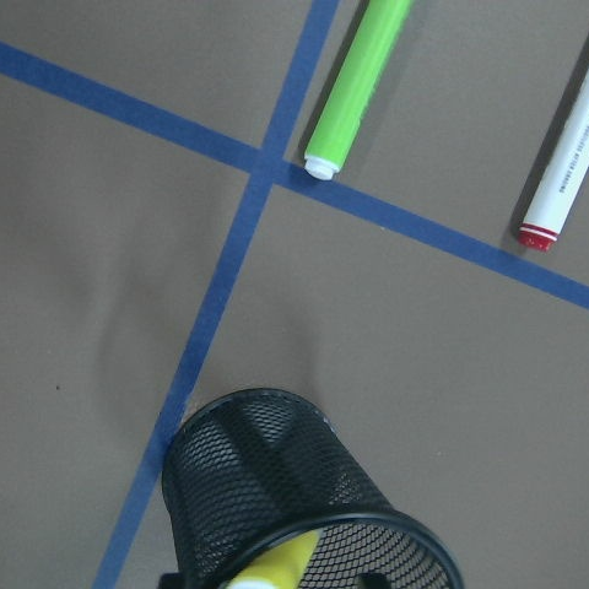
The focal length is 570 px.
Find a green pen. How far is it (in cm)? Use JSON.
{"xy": [329, 144], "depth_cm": 21.9}
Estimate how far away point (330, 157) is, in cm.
22.0
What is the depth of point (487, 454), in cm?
28.6
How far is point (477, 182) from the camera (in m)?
0.249
